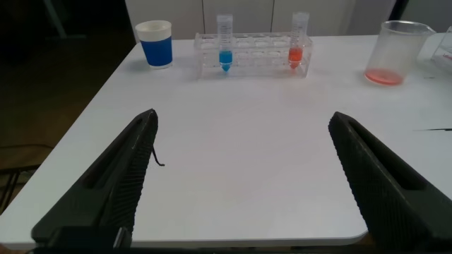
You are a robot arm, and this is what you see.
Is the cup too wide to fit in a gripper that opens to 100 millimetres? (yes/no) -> no
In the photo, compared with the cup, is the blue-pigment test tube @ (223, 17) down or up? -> up
